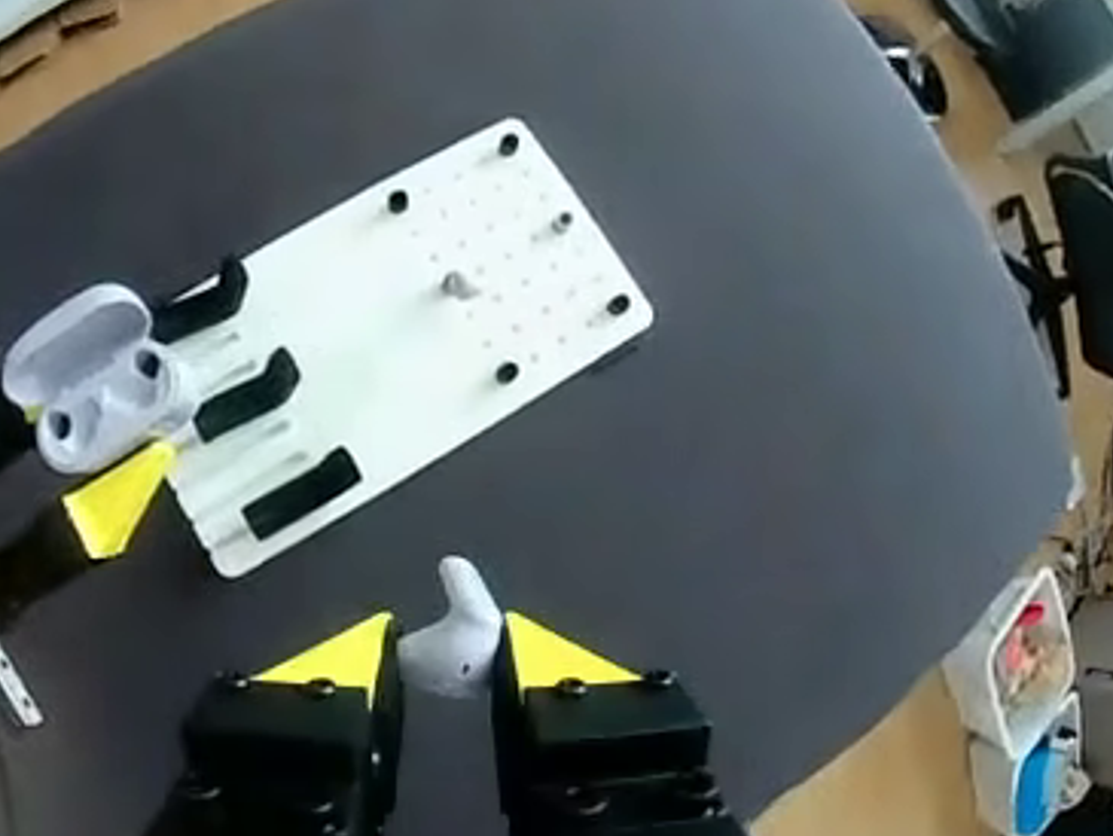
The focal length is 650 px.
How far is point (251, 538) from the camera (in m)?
0.34
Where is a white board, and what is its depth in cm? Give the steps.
Pixel: (400, 349)
Edges: (305, 226), (444, 455)
Apparent span = √((444 - 305)² + (455 - 226)²) = 268 px
Physical span ≈ 15.9 cm
Distance from the camera = focal length × physical span / apparent span = 650 × 15.9 / 268 = 38.6 cm
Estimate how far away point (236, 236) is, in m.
0.37
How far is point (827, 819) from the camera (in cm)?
104.8
